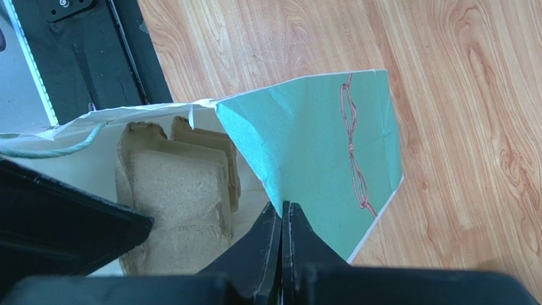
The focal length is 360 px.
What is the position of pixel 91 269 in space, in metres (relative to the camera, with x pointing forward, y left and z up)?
(0.147, 0.073, -0.047)

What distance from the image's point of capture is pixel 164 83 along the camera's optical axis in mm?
476

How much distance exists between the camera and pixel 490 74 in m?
0.415

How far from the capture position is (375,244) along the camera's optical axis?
1.461ft

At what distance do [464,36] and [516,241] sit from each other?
25.1cm

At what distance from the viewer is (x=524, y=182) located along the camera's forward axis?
0.417m

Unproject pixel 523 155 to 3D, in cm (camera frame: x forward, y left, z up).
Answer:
(41.5, -29.7, -0.3)

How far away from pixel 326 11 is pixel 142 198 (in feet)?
1.139

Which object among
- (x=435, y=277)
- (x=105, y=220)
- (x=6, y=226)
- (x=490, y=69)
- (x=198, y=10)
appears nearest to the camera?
(x=435, y=277)

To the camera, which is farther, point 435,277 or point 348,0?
point 348,0

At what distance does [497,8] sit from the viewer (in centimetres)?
41.0

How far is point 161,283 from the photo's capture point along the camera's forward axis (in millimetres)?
34

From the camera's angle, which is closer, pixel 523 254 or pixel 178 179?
pixel 178 179

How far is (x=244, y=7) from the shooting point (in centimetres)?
44.9

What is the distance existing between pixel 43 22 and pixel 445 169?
0.537 m

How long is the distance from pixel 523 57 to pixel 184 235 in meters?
0.432

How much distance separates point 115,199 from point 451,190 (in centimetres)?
38.9

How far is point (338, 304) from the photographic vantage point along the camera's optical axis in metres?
0.032

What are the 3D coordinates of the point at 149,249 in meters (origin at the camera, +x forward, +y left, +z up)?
(0.176, 0.059, -0.047)

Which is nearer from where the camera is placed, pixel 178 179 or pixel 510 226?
pixel 178 179

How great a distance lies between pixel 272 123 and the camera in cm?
12.8

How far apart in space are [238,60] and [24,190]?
35.5 centimetres

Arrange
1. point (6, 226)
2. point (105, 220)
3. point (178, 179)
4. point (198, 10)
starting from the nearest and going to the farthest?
point (6, 226), point (105, 220), point (178, 179), point (198, 10)
